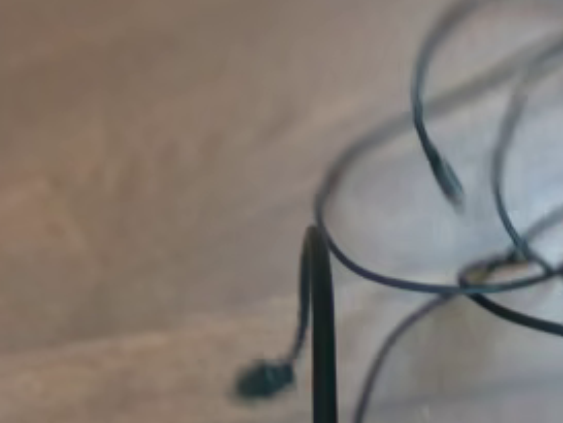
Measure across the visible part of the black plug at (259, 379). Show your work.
Actual size ≈ 3.6 cm
Edges: (238, 379), (291, 379)
Size in the image = 291 − 238 = 53 px
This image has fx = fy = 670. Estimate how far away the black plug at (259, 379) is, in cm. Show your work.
Depth = focal length × actual size / size in the image = 670 × 3.6 / 53 = 45.5 cm
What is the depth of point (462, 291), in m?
0.412
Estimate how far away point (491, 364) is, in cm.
40.6
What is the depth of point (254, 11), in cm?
45.2
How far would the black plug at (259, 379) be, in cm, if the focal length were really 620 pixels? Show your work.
Depth = focal length × actual size / size in the image = 620 × 3.6 / 53 = 42.1 cm
